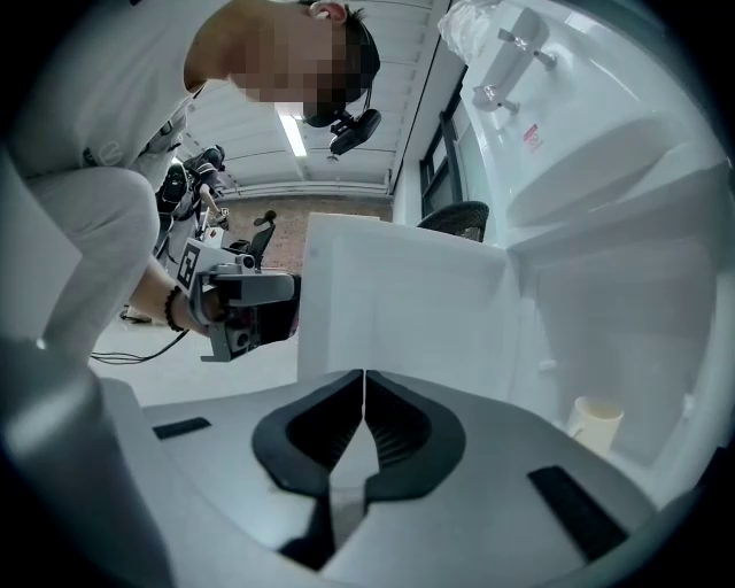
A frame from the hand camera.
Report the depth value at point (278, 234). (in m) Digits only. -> 3.37
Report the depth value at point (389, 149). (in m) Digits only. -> 2.55
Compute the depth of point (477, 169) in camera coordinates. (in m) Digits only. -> 1.16
